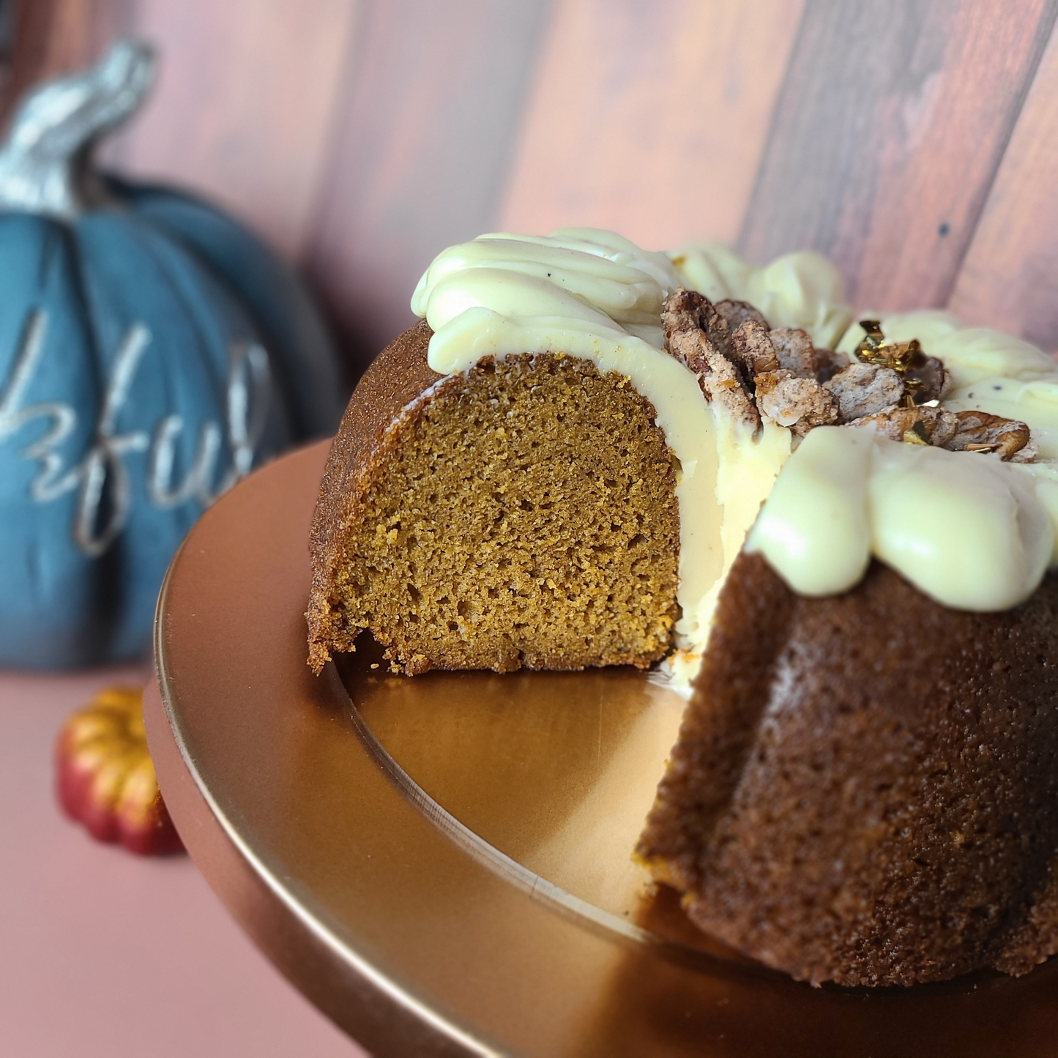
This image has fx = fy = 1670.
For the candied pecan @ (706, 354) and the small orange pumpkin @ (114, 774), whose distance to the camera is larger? The small orange pumpkin
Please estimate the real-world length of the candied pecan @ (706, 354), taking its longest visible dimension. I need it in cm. Around 3.7 cm
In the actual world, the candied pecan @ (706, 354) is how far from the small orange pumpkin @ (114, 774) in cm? Around 25.2 cm
